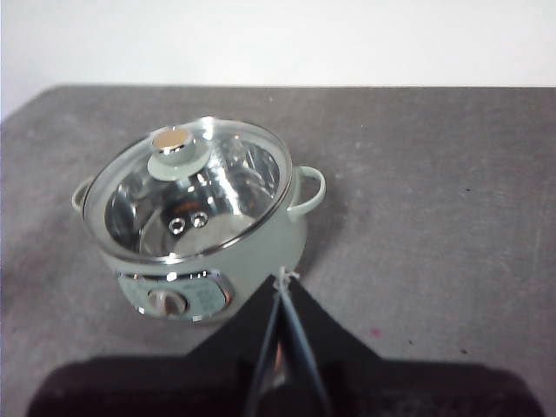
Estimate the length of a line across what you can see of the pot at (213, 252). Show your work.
Real size ≈ 22.7 cm
Opposite edges: (118, 277), (287, 150)
Size in pixels = √((287 − 118)² + (277 − 150)²) = 211 px
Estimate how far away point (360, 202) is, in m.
0.562
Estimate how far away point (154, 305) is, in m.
0.399
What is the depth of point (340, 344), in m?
0.085
